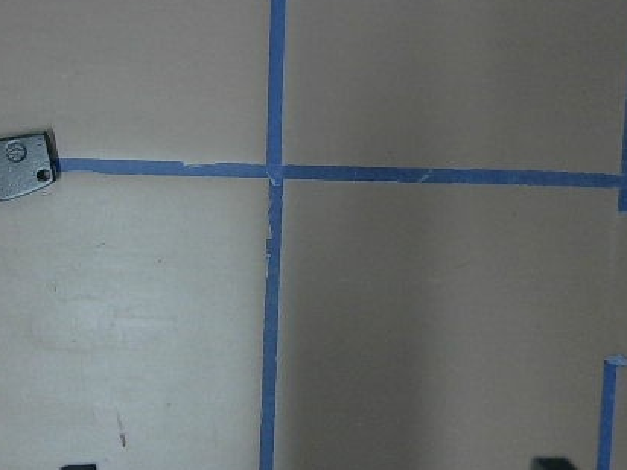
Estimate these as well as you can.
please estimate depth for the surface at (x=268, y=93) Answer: Roughly 47.9 cm.
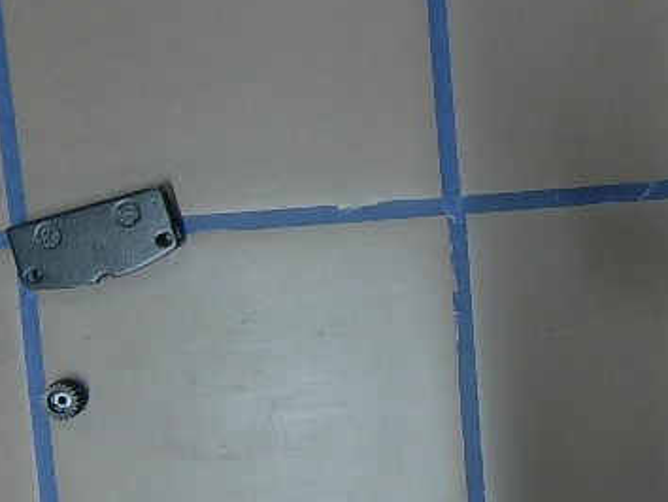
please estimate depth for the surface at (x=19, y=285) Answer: Roughly 50.9 cm.
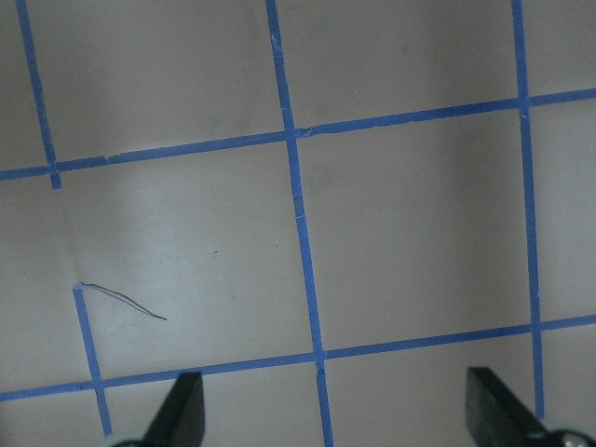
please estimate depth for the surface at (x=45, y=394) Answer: Roughly 48.0 cm.
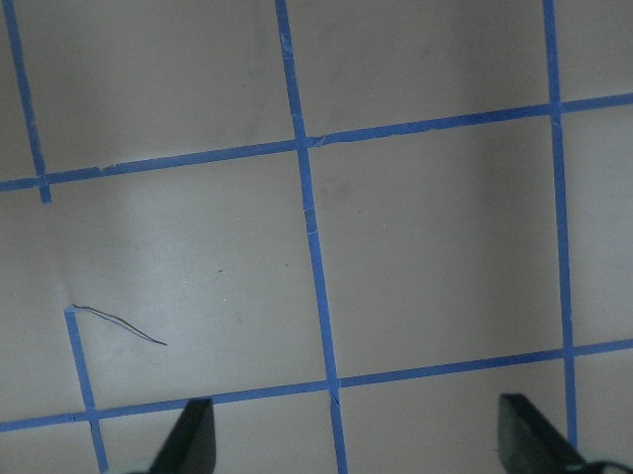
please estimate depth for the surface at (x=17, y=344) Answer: Roughly 46.5 cm.
